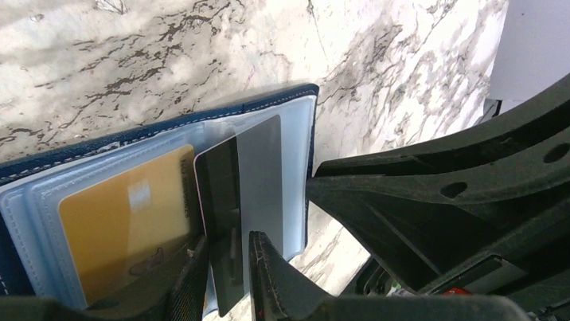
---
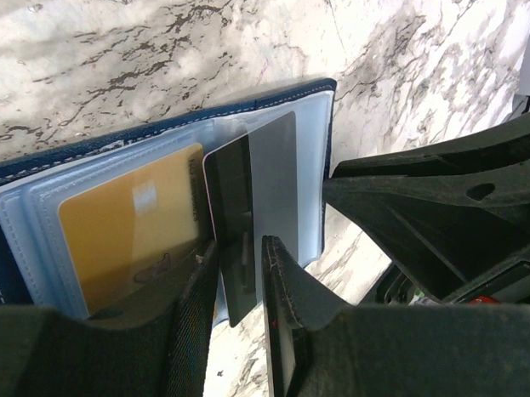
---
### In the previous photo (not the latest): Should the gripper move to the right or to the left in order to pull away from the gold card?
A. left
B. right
B

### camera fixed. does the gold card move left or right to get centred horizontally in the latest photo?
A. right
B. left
A

